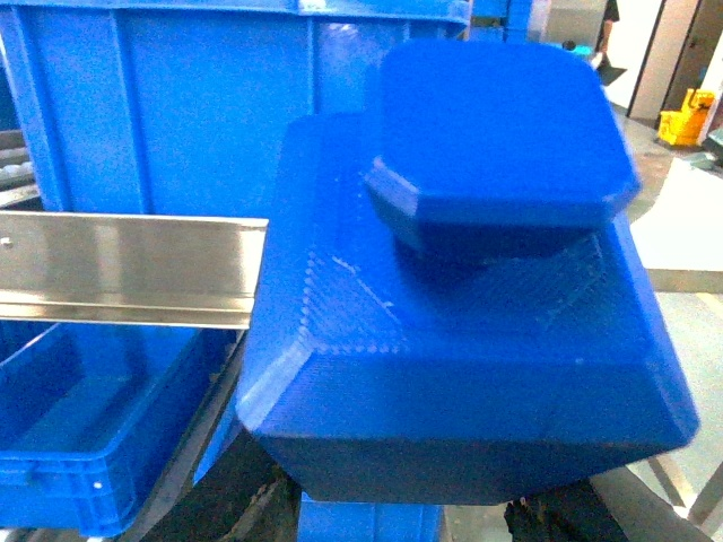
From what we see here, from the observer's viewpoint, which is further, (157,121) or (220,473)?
(157,121)

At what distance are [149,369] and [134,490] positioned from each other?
0.372 meters

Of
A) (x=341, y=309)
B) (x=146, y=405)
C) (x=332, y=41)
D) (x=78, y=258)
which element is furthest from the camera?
(x=146, y=405)

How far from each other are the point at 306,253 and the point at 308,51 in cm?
29.5

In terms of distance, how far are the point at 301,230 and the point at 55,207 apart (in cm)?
39.4

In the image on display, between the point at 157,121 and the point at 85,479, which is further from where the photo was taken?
the point at 85,479

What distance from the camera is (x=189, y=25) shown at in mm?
309

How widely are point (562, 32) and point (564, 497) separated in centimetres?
47.8

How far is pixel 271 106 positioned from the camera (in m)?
0.330

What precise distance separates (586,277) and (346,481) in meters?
0.049

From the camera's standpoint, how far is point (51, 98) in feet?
1.093

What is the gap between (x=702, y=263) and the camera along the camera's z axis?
636 millimetres

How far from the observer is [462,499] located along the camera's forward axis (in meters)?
0.080

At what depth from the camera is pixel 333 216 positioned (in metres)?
0.063

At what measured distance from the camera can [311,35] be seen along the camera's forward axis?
306 millimetres

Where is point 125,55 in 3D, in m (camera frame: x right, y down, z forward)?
(-0.171, -0.158, 0.317)

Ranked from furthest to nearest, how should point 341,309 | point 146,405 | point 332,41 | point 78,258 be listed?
point 146,405
point 78,258
point 332,41
point 341,309

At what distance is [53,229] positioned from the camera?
0.357 m

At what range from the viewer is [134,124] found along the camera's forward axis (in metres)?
0.335

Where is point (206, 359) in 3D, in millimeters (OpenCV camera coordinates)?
(-370, 176, 1024)

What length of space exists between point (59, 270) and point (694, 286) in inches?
29.36

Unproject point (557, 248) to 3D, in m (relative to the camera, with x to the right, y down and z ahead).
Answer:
(0.021, -0.004, 0.052)

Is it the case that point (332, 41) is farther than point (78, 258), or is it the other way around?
point (78, 258)
